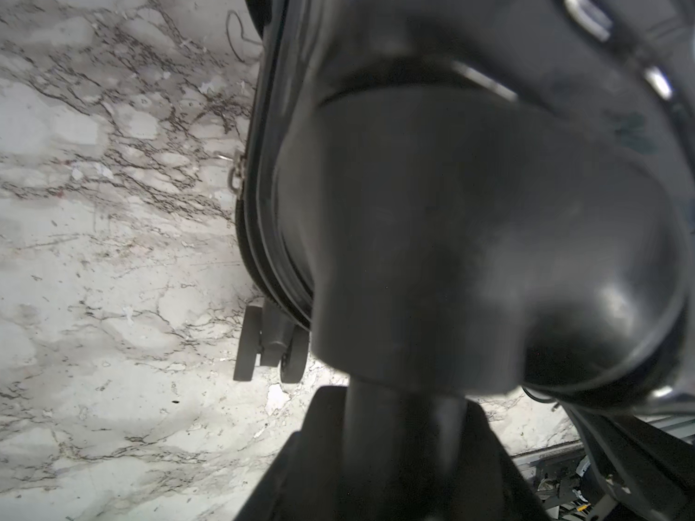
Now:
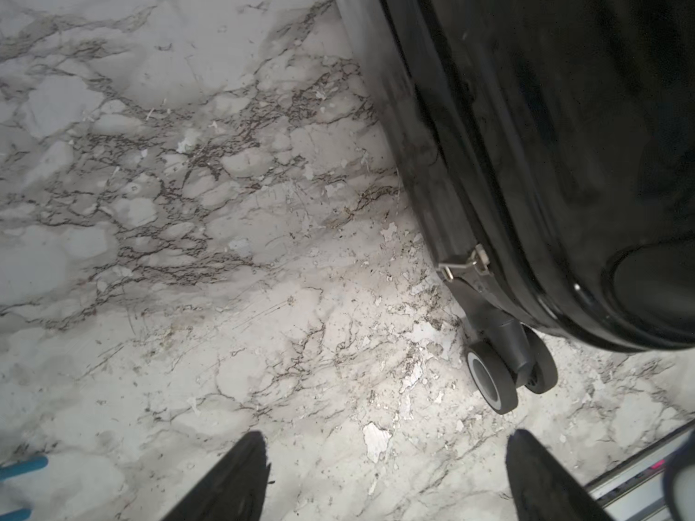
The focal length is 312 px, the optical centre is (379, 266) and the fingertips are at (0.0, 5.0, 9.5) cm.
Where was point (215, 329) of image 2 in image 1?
[174, 259]
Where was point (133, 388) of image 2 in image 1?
[74, 278]
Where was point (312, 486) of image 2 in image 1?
[210, 416]
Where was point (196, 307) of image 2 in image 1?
[164, 232]
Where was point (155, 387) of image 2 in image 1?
[97, 286]
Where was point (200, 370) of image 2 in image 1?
[147, 287]
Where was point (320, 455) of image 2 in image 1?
[226, 394]
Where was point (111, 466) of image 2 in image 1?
[25, 339]
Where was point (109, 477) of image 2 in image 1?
[19, 346]
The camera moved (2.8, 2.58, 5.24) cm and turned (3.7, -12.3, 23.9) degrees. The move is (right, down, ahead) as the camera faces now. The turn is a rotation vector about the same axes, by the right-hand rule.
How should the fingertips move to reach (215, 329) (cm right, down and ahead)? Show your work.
Match in image 1: (174, 259)
Lens distortion: small
Without the rotation = (174, 259) rotated by (-3.7, 12.3, -23.9) degrees = (273, 341)
Disparity in x = 273 - 215 = 58 px
Pixels from centre = 273 - 379 = -106 px
Depth = (focal length * move right - pixels from centre * move ahead) / disparity = (312 * 2.8 - (-106) * 5.24) / 58 = (873.6 - (-555.44)) / 58 = 1429.04 / 58 = 24.6 cm
Right of the camera ~ -12.9 cm
Down from the camera ~ 4.7 cm
From the fingertips = (right, down, depth) - fingertips = (-12.9, 4.7, 24.6) - (0.0, 5.0, 9.5) = (-12.9, -0.3, 15.1) cm
Would closing now pinch that exact spot? no
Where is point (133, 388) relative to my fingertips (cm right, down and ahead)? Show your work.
Match in image 1: (74, 278)
Lens distortion: small
Without the rotation = (74, 278) rotated by (-3.7, 12.3, -23.9) degrees = (208, 388)
Disparity in x = 208 - 133 = 75 px
Pixels from centre = 208 - 379 = -171 px
Depth = (focal length * move right - pixels from centre * move ahead) / disparity = (312 * 2.8 - (-171) * 5.24) / 75 = (873.6 - (-896.04)) / 75 = 1769.64 / 75 = 23.6 cm
Right of the camera ~ -18.7 cm
Down from the camera ~ 8.6 cm
From the fingertips = (right, down, depth) - fingertips = (-18.7, 8.6, 23.6) - (0.0, 5.0, 9.5) = (-18.7, 3.6, 14.1) cm
Would closing now pinch that exact spot? no
